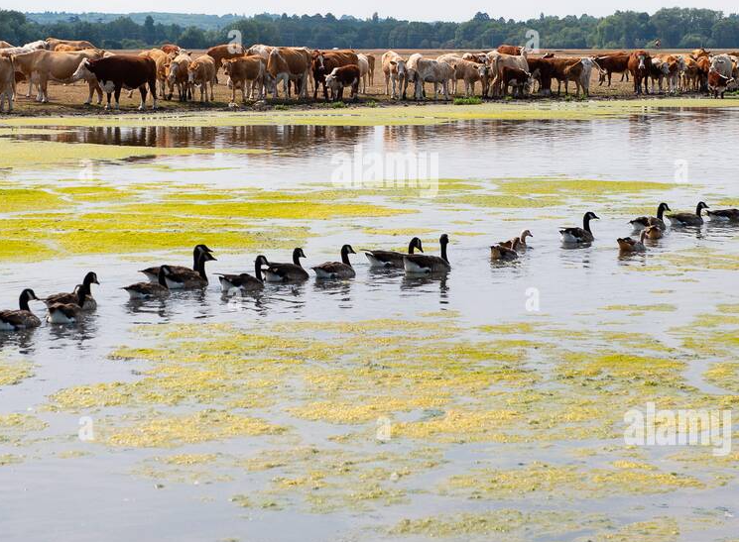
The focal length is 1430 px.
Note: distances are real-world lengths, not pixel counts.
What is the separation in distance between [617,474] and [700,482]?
0.63 meters

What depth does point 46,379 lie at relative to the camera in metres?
14.0

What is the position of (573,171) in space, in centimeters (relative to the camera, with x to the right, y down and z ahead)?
(494, -240, 3445)

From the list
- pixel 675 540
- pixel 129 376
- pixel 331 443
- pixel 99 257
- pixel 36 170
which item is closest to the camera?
pixel 675 540

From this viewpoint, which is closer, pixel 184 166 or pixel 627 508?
pixel 627 508

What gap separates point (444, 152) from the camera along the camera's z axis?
40445 millimetres

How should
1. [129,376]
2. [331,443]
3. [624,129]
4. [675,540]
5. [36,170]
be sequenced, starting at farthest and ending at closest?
1. [624,129]
2. [36,170]
3. [129,376]
4. [331,443]
5. [675,540]

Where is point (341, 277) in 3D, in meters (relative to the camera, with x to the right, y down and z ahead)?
(-0.38, 0.09, 19.33)

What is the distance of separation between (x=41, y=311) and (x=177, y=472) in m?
6.55

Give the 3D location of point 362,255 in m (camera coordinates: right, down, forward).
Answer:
(-0.10, -0.24, 21.59)

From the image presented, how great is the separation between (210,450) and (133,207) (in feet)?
51.1

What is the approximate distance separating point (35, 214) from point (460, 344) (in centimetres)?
1233

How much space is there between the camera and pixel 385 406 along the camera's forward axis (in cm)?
1296

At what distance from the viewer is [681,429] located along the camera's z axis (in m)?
12.1

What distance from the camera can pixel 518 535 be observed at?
9726 mm

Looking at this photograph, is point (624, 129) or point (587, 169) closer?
point (587, 169)

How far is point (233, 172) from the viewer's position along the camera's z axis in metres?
33.8

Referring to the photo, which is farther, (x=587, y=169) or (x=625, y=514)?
(x=587, y=169)

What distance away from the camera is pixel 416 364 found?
14603 mm

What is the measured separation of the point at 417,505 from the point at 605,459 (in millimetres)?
1869

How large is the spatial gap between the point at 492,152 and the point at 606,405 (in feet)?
91.3

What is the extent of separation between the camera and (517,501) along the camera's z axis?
34.1 ft

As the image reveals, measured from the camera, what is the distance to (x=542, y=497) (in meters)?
10.5
